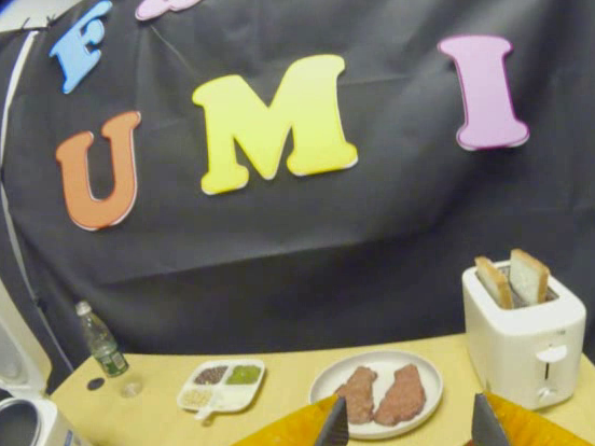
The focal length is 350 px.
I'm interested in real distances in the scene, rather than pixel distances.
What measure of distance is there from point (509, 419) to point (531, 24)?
0.907 meters

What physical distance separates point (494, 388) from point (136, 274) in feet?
2.709

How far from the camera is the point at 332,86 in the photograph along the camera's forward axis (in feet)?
2.302

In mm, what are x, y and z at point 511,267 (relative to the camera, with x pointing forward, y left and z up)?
(423, -302, -69)

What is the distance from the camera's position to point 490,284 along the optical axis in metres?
0.381

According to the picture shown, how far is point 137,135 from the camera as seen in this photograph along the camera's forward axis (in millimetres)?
786

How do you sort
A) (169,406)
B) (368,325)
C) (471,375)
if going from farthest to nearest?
(368,325)
(169,406)
(471,375)

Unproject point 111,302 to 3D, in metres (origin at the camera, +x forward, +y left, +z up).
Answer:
(0.840, 0.536, -0.215)

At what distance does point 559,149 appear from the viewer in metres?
0.579

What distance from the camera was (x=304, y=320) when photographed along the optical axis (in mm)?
750

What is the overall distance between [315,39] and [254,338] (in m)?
0.794

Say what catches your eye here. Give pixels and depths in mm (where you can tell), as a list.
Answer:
- wooden table (153,420): 491 mm
- rice cooker (35,442)
- small bottle (101,345)
- seasoning tray (220,386): 555 mm

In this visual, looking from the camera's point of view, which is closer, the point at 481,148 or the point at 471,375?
the point at 471,375

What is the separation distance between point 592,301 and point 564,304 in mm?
465

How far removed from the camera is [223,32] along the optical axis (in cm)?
73.4

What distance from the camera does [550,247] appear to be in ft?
1.980

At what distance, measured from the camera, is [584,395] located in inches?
11.17

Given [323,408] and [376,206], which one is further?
[376,206]
